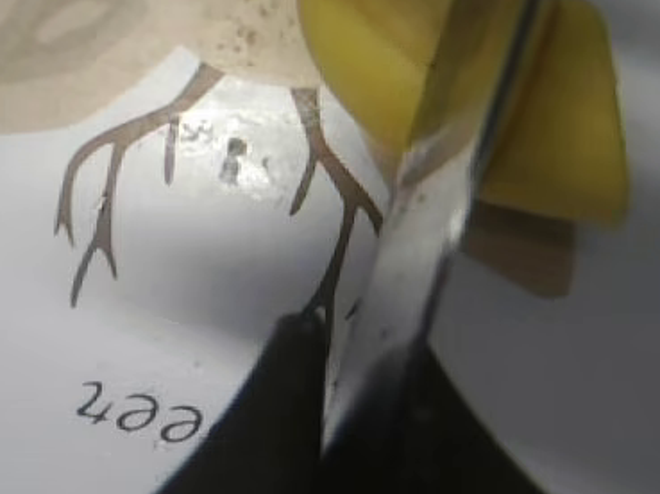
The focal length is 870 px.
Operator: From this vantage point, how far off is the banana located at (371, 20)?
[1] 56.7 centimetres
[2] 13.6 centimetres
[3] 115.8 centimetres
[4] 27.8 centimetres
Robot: [2] 13.6 centimetres
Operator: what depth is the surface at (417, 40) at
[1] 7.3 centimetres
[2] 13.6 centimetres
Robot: [2] 13.6 centimetres
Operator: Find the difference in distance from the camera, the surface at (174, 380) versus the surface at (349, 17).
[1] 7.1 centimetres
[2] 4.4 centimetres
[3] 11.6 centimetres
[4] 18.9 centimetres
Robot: [2] 4.4 centimetres
